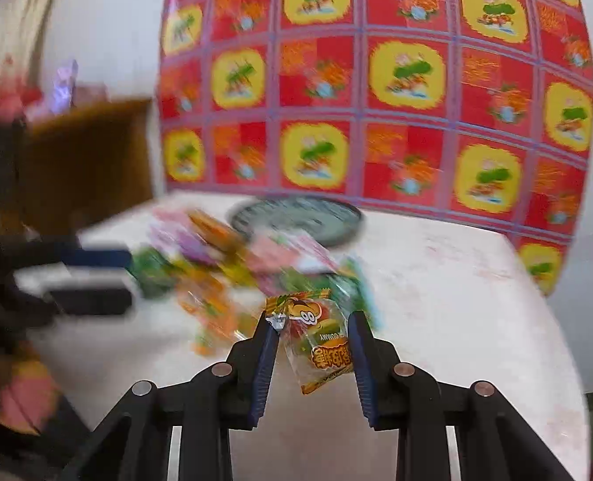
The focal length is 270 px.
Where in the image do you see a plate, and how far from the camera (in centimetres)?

(298, 218), 38 cm

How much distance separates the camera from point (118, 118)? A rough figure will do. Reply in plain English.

Point (118, 118) sits 49 cm from the camera.

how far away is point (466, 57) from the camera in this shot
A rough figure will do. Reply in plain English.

In camera coordinates, point (466, 57) has a depth of 27 cm.

